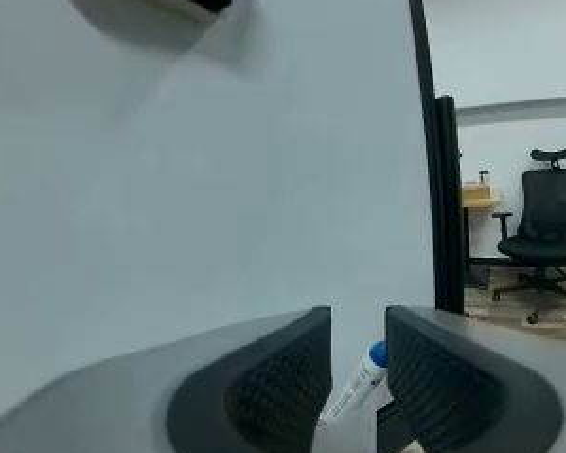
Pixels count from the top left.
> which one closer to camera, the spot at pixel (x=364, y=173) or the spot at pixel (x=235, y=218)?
The spot at pixel (x=235, y=218).
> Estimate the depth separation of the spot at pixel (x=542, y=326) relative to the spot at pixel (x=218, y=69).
Roughly 1116 mm.
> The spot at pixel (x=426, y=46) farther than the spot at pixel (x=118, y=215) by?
Roughly 67 mm.
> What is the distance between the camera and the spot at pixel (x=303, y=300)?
Roughly 221 mm.
